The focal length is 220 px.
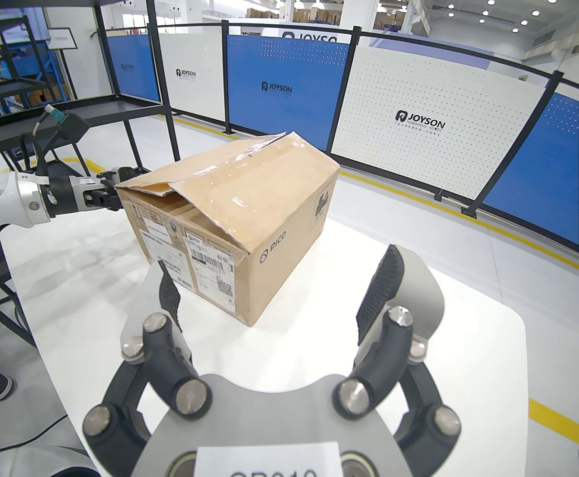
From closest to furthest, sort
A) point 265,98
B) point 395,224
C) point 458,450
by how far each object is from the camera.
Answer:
point 458,450
point 395,224
point 265,98

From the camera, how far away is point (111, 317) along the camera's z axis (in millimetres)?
342

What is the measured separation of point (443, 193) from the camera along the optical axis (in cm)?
205.0

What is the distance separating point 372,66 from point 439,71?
1.737ft

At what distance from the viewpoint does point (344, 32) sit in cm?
175.9

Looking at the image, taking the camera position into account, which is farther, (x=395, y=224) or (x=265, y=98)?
(x=265, y=98)

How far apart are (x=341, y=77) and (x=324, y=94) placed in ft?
0.715

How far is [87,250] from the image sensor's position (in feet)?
1.437

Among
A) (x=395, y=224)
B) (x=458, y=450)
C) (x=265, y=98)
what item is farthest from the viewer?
(x=265, y=98)

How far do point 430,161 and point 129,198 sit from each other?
2401 millimetres

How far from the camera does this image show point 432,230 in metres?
1.688

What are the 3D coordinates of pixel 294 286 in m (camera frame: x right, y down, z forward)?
(0.023, 0.087, 0.414)

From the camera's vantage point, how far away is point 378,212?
1.791 m

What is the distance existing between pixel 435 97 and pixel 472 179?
790mm

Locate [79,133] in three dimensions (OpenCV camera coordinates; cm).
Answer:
(-29.1, -15.6, 29.7)

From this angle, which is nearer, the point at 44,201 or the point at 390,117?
the point at 44,201

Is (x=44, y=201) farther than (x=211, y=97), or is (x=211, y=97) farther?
(x=211, y=97)

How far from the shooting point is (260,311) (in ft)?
1.179

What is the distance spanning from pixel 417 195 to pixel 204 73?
2.790 metres

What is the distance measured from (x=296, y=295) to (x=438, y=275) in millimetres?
326

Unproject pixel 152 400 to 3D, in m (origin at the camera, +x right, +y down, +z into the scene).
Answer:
(-0.162, 0.200, 0.272)

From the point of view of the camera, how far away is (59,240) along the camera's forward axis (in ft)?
1.469

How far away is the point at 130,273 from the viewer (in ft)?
1.335
